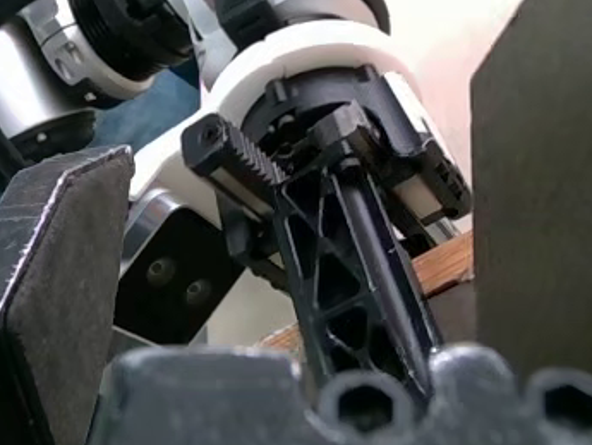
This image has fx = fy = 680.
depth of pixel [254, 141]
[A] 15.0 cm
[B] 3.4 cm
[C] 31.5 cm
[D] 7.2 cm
[A] 15.0 cm

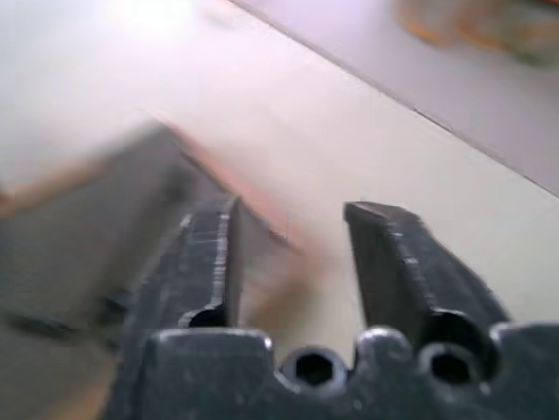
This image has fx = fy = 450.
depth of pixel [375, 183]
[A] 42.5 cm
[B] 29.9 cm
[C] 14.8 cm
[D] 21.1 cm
[D] 21.1 cm

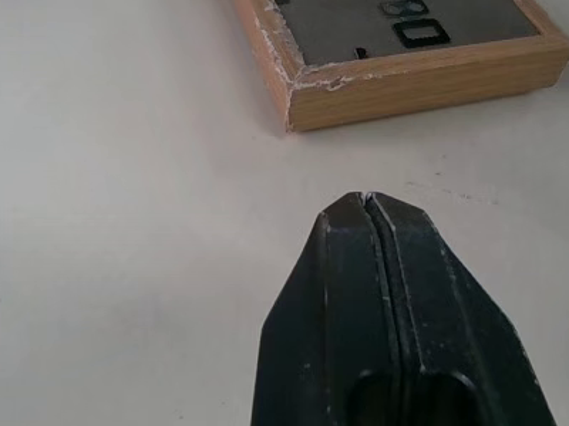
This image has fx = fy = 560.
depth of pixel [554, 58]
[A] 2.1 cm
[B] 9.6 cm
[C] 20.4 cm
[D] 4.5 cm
[C] 20.4 cm

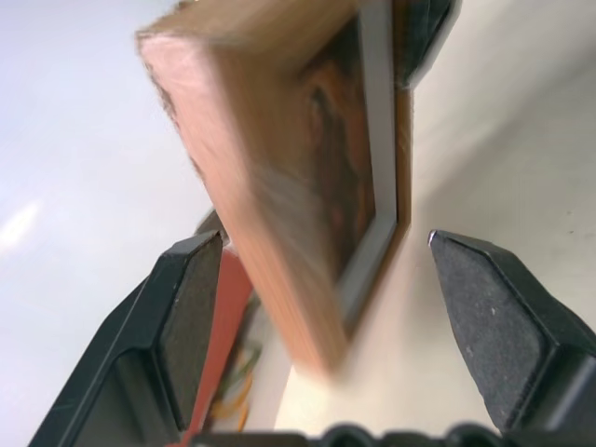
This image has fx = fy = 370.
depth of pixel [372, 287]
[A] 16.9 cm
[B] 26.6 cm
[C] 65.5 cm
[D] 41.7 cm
[A] 16.9 cm

